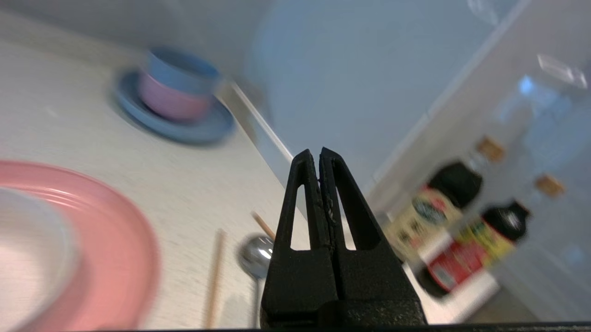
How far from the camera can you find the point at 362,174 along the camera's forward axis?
18.54 inches

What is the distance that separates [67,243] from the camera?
242 millimetres

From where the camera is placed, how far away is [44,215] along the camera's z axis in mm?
235

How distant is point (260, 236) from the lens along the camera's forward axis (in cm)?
38.2

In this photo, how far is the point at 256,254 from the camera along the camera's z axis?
0.35 metres

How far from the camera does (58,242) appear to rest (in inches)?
9.53

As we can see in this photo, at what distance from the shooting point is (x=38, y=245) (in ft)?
0.79
